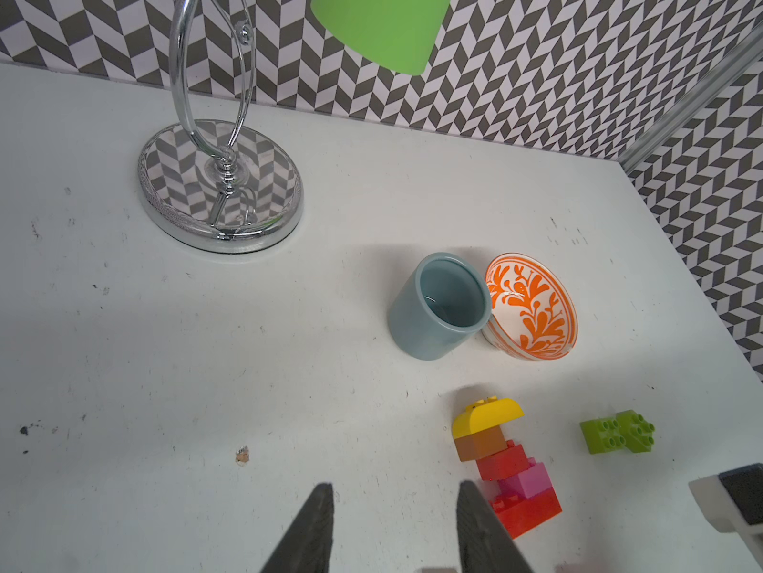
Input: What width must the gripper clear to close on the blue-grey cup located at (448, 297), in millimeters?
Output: 68 mm
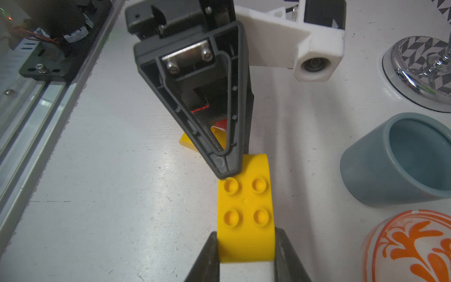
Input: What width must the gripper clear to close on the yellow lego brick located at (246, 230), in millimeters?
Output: 31 mm
